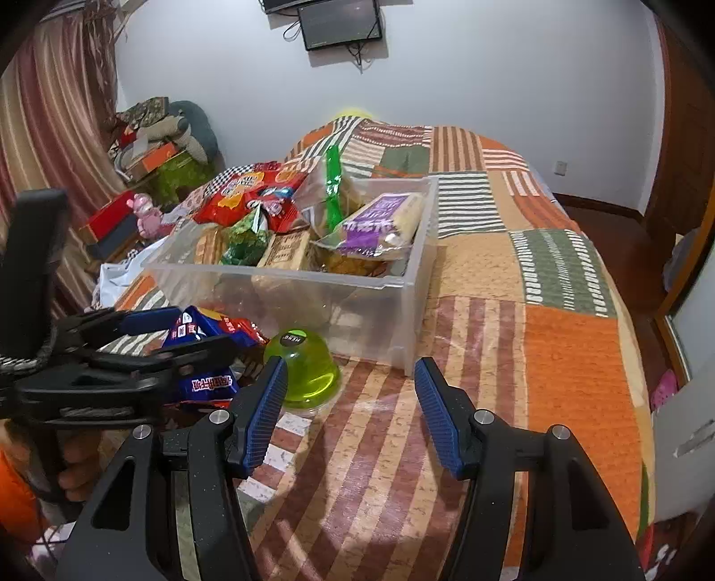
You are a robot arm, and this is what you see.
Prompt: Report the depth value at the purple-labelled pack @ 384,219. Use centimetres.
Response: ~15.1 centimetres

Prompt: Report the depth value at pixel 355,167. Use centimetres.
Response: ~52.3 centimetres

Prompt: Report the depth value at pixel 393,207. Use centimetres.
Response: ~17.5 centimetres

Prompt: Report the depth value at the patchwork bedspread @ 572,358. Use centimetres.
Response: ~14.4 centimetres

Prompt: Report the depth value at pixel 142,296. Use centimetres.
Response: ~29.3 centimetres

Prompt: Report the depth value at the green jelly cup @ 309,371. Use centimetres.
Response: ~15.4 centimetres

